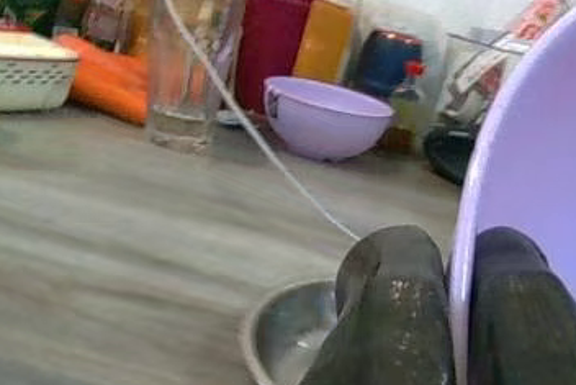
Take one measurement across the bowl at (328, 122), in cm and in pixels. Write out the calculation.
True size: about 12.1 cm
Edges: (266, 108), (381, 135)
Size in the image = sqrt((381 - 266)^2 + (135 - 108)^2) = 118 px
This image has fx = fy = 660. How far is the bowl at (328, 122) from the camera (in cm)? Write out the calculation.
Distance = focal length * true size / size in the image = 660 * 12.1 / 118 = 67.7 cm
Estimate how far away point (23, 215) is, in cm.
40.1
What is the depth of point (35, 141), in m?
0.53
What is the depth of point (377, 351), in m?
0.06
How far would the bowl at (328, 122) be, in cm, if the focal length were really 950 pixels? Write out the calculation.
Distance = focal length * true size / size in the image = 950 * 12.1 / 118 = 97.4 cm
